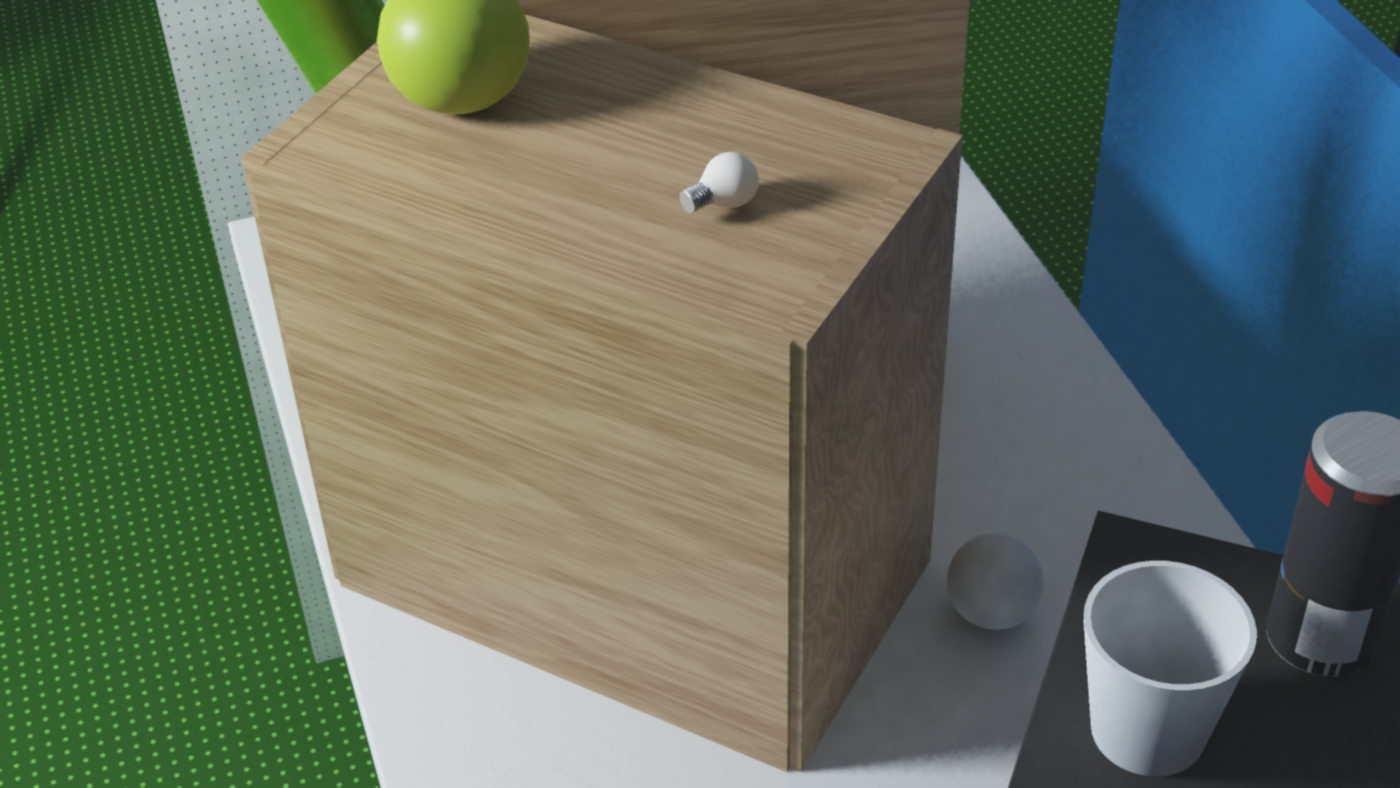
Between the can at (1341, 548) and point (900, 606), the one that lies farther from the camera is point (900, 606).
Measured in 3D, the distance from the cup at (1162, 645) to the bulb at (723, 183) is 11.9 inches.
The estimated depth of the ball at (995, 581) from the camera is 45.5 inches.
The bulb at (723, 183) and point (1237, 311) differ in depth, and the closer of them is the bulb at (723, 183).
The extra depth of point (1134, 165) over point (846, 653) is 23.0 inches.
